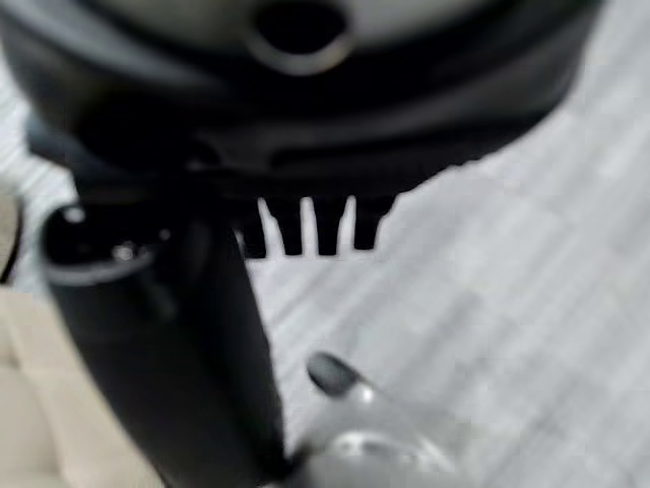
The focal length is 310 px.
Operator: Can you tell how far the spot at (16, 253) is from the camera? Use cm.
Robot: 83.0
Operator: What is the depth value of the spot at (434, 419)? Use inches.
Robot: 21.5
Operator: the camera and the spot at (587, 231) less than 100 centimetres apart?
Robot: Yep
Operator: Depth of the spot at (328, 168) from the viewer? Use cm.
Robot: 5.8
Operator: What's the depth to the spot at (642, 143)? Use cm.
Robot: 59.6
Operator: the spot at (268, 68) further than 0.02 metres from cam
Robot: Yep
